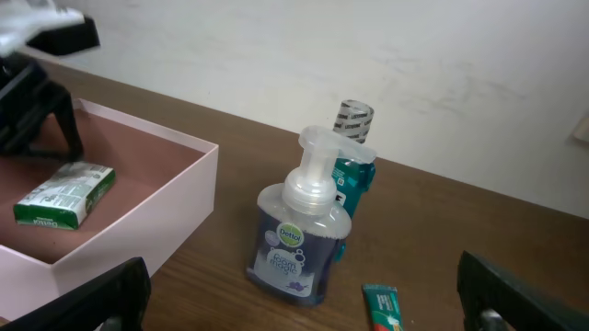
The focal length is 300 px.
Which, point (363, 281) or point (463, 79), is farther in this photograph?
point (463, 79)

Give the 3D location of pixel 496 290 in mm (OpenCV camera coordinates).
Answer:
(52, 32, 76)

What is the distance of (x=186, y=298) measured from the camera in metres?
0.26

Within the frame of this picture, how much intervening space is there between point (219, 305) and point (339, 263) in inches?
5.55

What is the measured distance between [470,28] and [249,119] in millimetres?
445

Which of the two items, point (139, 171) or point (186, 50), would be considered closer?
point (139, 171)

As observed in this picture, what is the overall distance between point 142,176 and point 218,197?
0.325ft

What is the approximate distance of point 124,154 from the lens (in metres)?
0.37

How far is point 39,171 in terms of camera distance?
33.5cm

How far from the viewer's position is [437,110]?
0.56m

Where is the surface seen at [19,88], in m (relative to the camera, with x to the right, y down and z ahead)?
(-0.197, -0.055, 0.214)

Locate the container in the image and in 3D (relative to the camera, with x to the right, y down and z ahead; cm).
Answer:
(138, 229), at (-11.8, 5.0, 22.9)

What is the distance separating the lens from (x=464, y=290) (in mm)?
90

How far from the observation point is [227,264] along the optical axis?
1.000ft

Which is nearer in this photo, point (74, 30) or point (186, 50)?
point (74, 30)

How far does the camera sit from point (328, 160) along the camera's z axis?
0.741 ft

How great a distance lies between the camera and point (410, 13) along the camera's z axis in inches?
20.02

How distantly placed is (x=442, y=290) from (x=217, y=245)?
0.844 ft
